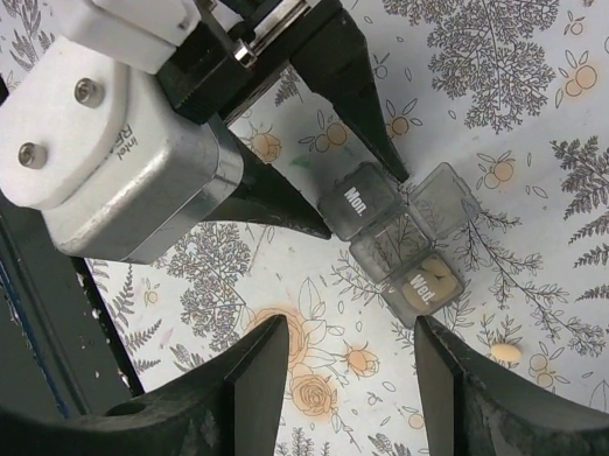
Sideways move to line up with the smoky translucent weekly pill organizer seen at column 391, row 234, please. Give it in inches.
0.9 in to the right
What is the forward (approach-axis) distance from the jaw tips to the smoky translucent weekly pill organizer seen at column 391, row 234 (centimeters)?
8.7 cm
